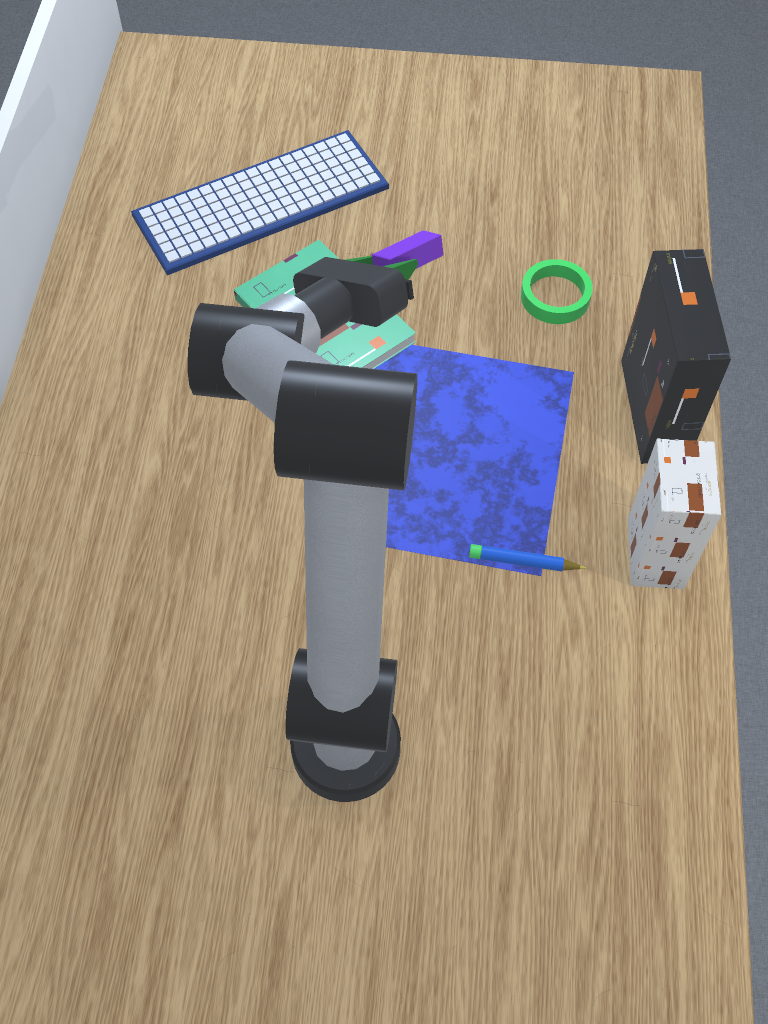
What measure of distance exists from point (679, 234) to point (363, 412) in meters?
1.002

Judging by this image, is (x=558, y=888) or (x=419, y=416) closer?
(x=558, y=888)

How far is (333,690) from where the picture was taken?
1.126 metres

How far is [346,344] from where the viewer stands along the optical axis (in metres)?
1.590

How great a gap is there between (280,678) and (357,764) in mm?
156

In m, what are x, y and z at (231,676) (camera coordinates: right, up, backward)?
(-0.177, -0.191, -1.370)

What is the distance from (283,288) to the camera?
1.639 m

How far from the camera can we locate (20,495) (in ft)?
4.896

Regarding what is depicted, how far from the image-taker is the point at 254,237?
66.95 inches

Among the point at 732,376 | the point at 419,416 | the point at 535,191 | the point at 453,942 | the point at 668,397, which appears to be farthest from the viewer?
the point at 732,376

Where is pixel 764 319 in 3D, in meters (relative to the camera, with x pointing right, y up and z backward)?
(0.831, 0.420, -2.576)

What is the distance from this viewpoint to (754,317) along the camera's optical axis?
8.462 feet

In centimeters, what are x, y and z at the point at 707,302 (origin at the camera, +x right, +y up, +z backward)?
(37.7, 24.4, -137.5)

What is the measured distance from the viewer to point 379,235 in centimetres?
171.7

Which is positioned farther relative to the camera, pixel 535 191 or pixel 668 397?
pixel 535 191

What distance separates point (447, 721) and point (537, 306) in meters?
0.605

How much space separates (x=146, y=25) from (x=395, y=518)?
2.125m

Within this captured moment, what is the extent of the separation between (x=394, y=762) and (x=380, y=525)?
0.400 meters

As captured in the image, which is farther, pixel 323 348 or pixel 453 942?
pixel 323 348

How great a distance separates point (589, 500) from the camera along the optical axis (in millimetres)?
1492

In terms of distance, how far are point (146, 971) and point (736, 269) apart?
204.3 centimetres

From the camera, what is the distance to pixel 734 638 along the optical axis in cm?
219.4

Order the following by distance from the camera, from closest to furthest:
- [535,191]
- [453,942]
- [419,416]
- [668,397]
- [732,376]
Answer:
[453,942] → [668,397] → [419,416] → [535,191] → [732,376]
